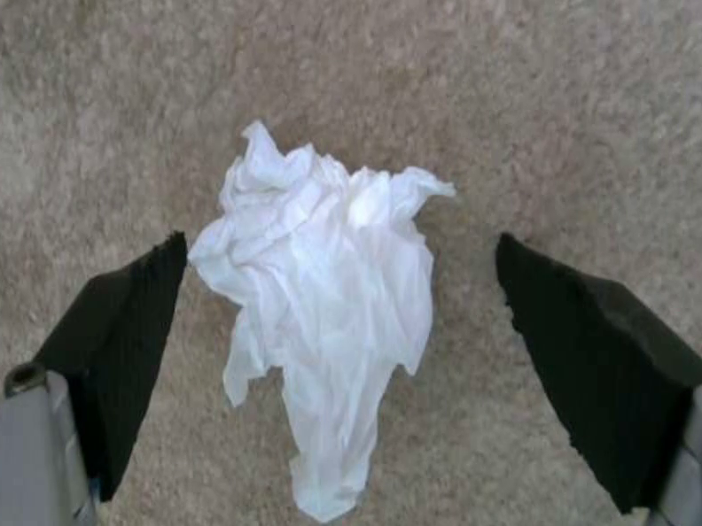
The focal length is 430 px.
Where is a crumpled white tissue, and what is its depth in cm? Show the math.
Pixel: (326, 294)
Opposite edges: (193, 267), (418, 366)
Size in the image = sqrt((418 - 193)**2 + (366 - 267)**2) = 246 px
Physical size ~ 7.5 cm
Distance from the camera = focal length * physical size / size in the image = 430 * 7.5 / 246 = 13.1 cm
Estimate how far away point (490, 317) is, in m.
0.121
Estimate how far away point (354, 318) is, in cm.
12.6
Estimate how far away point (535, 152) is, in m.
0.113
